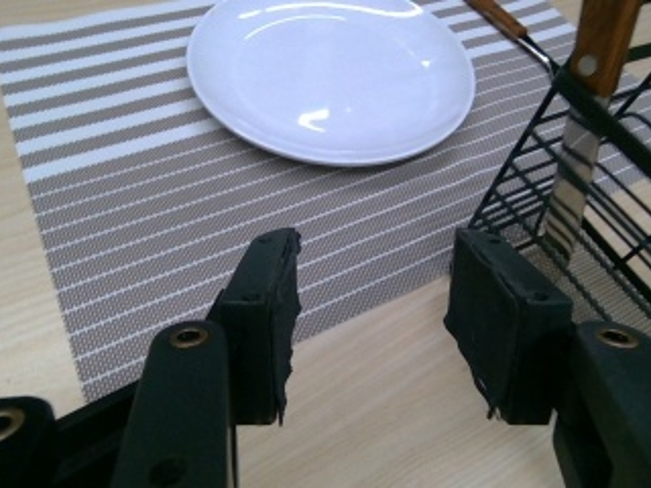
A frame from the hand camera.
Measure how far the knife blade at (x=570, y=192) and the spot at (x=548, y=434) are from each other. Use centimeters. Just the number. 11.9
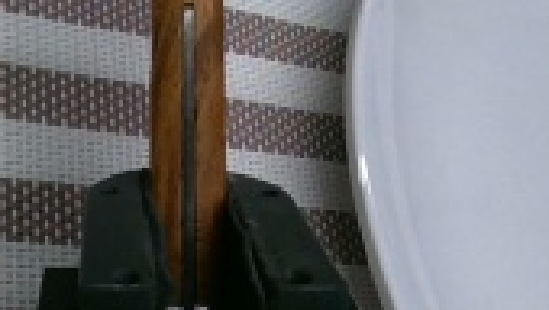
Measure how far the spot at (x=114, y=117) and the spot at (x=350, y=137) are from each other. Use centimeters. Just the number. 4.4
